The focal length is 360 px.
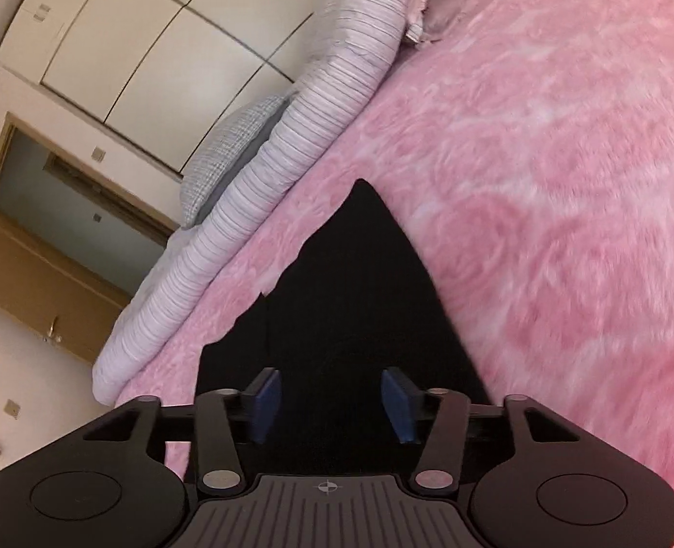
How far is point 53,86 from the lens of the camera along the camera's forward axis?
154.6 cm

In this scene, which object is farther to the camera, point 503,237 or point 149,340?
point 149,340

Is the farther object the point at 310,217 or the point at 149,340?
the point at 149,340

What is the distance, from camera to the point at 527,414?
78mm

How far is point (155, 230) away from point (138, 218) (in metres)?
0.223

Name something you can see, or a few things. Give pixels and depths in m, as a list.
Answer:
- black garment (356, 302): 0.362 m

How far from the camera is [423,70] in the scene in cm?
57.7

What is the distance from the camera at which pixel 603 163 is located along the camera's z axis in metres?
0.208

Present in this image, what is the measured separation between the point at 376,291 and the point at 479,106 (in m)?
0.269

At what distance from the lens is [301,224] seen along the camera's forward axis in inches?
24.61

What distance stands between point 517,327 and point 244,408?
18.4 centimetres

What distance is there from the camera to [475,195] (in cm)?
31.9

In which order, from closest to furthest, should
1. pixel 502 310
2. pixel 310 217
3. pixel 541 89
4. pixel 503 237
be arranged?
pixel 502 310, pixel 503 237, pixel 541 89, pixel 310 217

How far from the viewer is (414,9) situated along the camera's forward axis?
0.577 meters

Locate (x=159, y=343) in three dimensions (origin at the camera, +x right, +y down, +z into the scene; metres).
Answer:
(-0.510, 0.196, 0.938)

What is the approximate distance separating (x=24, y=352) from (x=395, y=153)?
237.5cm

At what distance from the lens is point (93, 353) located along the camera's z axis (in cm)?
186.5

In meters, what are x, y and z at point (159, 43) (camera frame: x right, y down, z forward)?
(-1.029, -1.374, 1.624)
